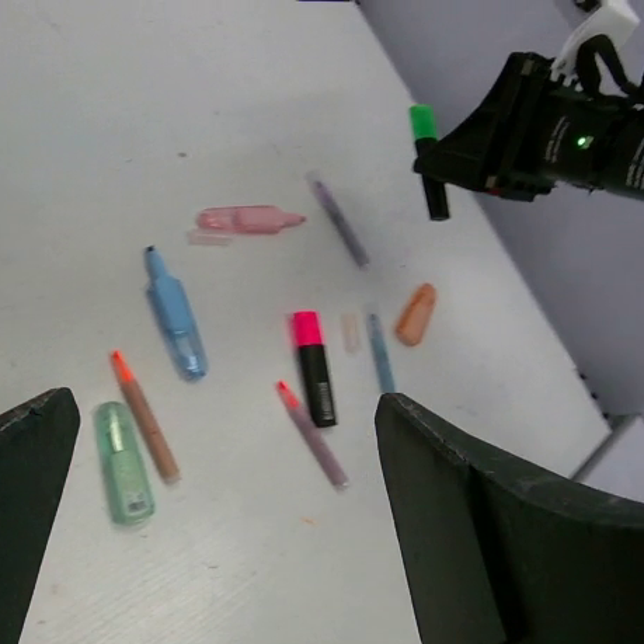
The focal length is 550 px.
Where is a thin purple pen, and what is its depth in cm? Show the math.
Position in the image: (312, 435)
Endpoints: (278, 382), (344, 488)
Size in the image = √((344 - 278)² + (488 - 382)²) = 125 px
Physical size ≈ 10.7 cm
Distance from the camera = focal length × physical size / size in the image = 550 × 10.7 / 125 = 47.1 cm
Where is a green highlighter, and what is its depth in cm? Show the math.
Position in the image: (131, 498)
Endpoints: (111, 403), (135, 521)
Size in the image = √((135 - 111)² + (521 - 403)²) = 120 px
Physical size ≈ 8.4 cm
Distance from the camera = focal length × physical size / size in the image = 550 × 8.4 / 120 = 38.5 cm
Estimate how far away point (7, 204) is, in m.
0.417
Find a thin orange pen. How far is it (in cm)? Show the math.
Position in the image: (131, 389)
Endpoints: (114, 351), (173, 481)
Size in the image = √((173 - 114)² + (481 - 351)²) = 143 px
Physical size ≈ 10.6 cm
Distance from the camera = focal length × physical size / size in the image = 550 × 10.6 / 143 = 40.8 cm
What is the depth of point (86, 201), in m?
0.450
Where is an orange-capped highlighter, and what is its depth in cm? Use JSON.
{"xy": [414, 322], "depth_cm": 57.0}
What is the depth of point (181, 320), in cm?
44.0
